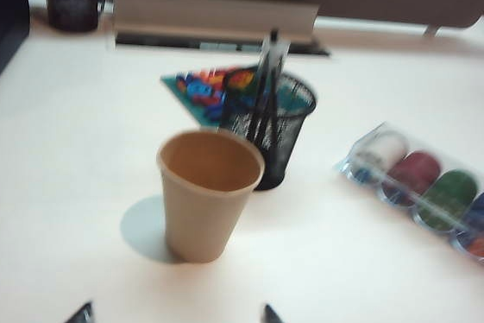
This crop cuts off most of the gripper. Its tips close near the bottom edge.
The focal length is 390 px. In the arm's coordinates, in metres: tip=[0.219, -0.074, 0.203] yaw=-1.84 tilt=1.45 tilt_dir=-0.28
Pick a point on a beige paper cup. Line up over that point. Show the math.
Beige paper cup: pixel (210, 167)
Going straight down, the gripper lands: below the image
Error right in the image ≈ 0.016 m
Error up in the image ≈ 0.206 m
Image right, in the arm's axes = (cos(yaw), sin(yaw)) = (cos(-1.84), sin(-1.84)) = (-0.266, -0.964)
Image up, in the arm's axes = (-sin(yaw), cos(yaw)) = (0.964, -0.266)
Move = error right × image right + error up × image up = 0.016 × (-0.266, -0.964) + 0.206 × (0.964, -0.266) = (0.194, -0.070) m
Target = tip + move = (0.219, -0.074) + (0.194, -0.070) = (0.413, -0.144) m
Distance to move = √(0.194² + (-0.070)²) = 0.206 m
Lined up to begin with (within 0.02 m)? 0.206 ≥ 0.02, so no
